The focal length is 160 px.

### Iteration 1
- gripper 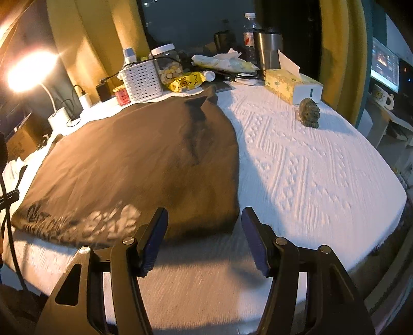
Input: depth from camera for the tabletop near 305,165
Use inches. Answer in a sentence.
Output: The camera is 6.9 in from the tabletop near 305,165.
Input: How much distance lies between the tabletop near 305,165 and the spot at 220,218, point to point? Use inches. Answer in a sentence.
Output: I get 5.2 in.

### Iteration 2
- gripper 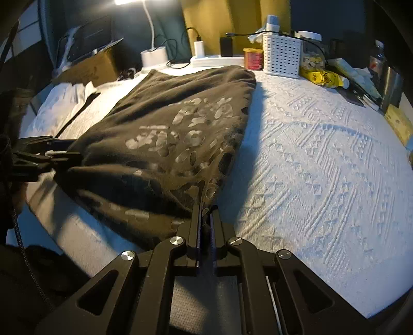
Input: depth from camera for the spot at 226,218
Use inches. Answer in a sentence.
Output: I'd say 4.9 in.
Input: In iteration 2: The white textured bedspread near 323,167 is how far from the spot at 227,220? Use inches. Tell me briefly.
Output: Straight line: 4.9 in.
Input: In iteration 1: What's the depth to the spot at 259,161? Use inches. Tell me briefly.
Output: Estimated at 7.6 in.
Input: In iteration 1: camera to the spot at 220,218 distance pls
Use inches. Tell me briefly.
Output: About 5.2 in.
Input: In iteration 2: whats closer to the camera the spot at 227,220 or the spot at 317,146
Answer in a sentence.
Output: It looks like the spot at 227,220 is nearer.
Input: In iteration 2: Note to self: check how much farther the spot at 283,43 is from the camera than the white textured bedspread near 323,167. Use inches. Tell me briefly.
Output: 4.4 in.
